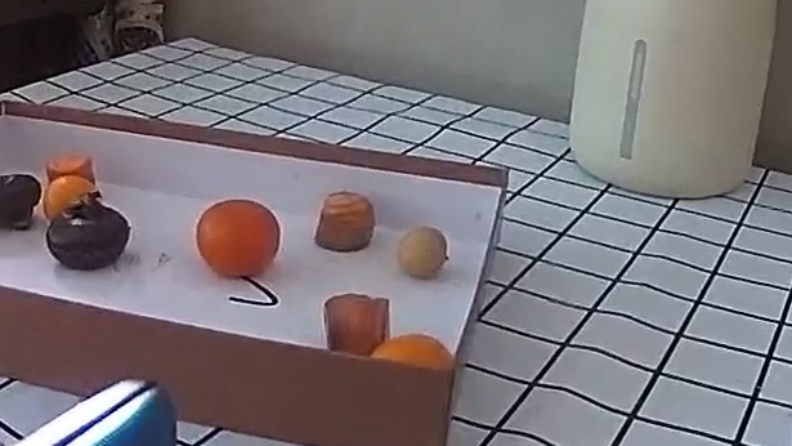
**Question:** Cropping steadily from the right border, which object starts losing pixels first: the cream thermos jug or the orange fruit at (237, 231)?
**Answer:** the cream thermos jug

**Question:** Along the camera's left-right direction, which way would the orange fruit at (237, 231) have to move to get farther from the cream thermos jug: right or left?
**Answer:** left

